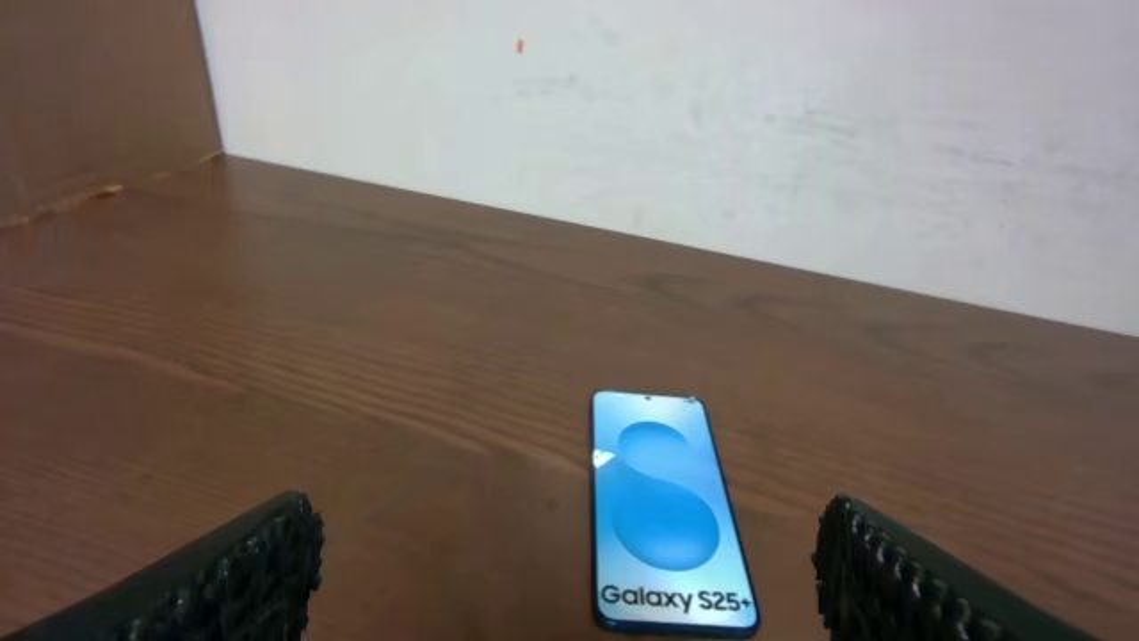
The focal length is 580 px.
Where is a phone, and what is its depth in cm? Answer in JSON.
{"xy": [670, 563], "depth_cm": 27.2}
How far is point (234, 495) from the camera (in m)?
0.283
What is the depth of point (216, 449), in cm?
30.6
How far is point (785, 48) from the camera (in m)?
0.505
